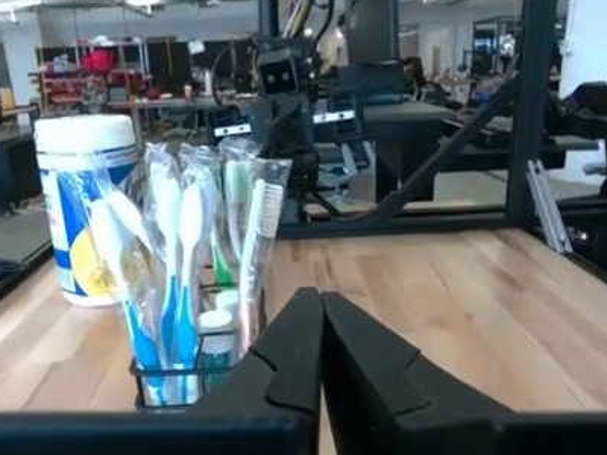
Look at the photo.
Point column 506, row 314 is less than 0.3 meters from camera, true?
No
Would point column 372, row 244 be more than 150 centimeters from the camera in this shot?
No
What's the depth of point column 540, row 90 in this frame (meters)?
It's 0.685 meters away.
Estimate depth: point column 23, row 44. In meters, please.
Roughly 3.817 meters from the viewpoint.
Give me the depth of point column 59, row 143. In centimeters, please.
Roughly 48.0 centimeters from the viewpoint.
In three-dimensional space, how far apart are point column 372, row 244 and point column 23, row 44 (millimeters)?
The distance is about 4205 millimeters.
